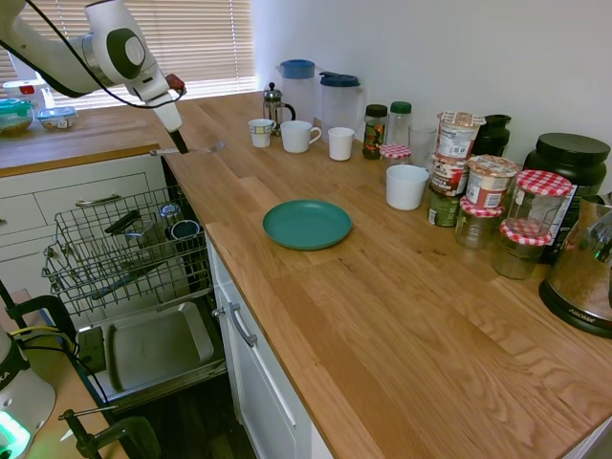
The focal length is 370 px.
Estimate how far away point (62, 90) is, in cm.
71.0
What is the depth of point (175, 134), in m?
0.911
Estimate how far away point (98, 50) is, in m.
0.664
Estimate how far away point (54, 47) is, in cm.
67.8
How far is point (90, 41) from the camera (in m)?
0.667
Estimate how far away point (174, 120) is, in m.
0.813
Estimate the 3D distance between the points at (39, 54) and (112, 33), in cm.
12.6
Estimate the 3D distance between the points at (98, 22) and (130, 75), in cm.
10.4
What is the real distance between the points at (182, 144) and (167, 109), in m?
0.150
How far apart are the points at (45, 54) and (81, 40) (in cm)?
6.6
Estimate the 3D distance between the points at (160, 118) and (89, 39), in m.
0.183
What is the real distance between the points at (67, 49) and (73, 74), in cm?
4.3
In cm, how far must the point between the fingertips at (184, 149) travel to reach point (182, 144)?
2.3
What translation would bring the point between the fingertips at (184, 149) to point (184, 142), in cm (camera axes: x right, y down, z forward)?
0.7, -1.2, -2.2
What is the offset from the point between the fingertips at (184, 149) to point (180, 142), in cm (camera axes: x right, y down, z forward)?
0.0, -1.1, -2.8
